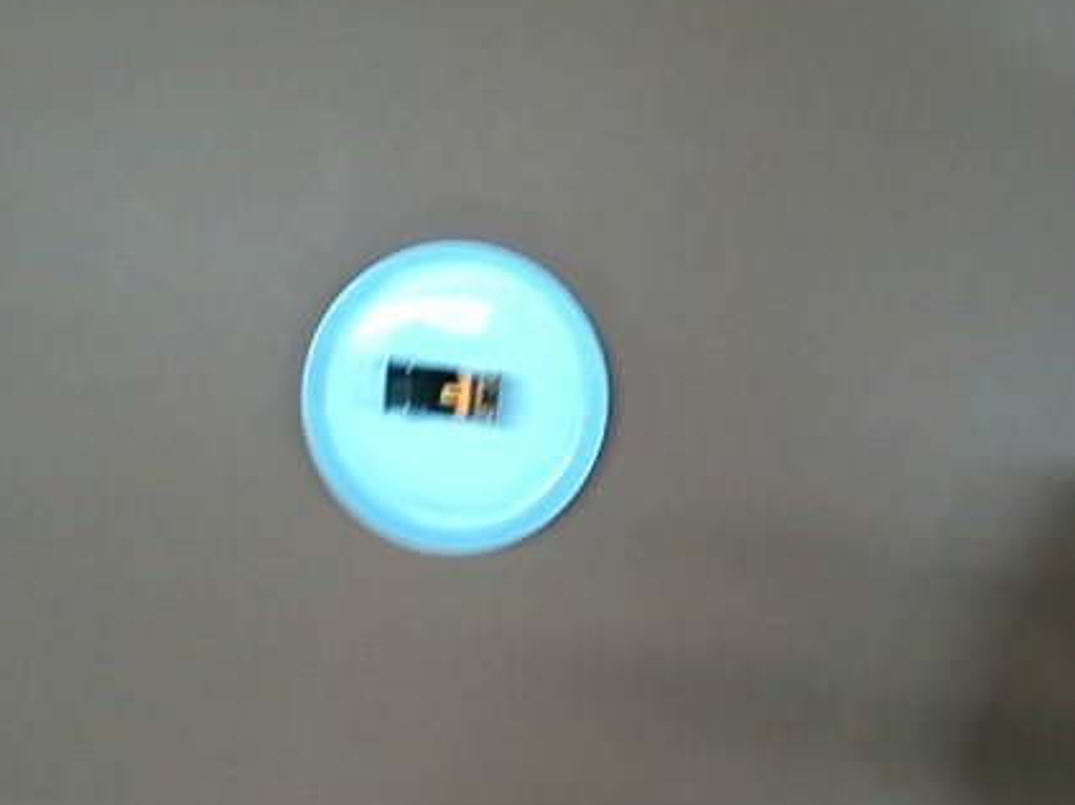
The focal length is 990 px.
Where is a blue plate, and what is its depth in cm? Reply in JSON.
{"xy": [449, 485], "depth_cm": 61.7}
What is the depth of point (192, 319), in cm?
60.9
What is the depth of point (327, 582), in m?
0.635
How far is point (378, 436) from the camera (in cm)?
61.1
